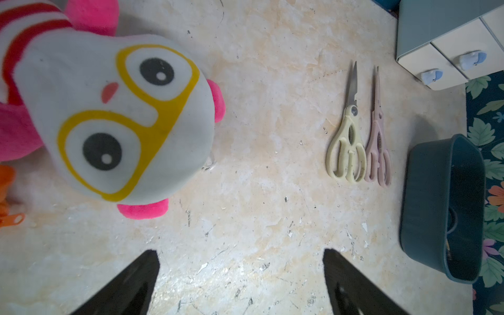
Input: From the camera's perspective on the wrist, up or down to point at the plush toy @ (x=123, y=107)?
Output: up
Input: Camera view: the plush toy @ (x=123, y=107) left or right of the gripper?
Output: left
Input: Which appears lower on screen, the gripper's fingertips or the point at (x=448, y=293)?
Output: the point at (x=448, y=293)
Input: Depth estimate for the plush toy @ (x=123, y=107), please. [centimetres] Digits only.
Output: 10.1
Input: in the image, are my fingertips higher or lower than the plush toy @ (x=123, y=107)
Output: lower
